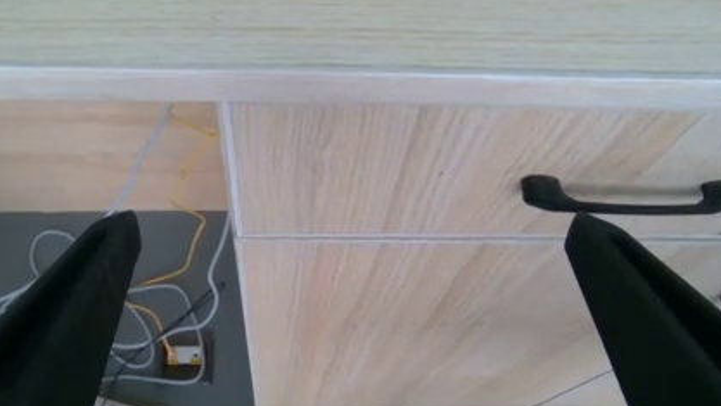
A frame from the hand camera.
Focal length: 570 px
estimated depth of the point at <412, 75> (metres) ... 0.234
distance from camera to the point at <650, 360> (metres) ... 0.103
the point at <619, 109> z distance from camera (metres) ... 0.262
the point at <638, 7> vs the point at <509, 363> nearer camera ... point at <638, 7>
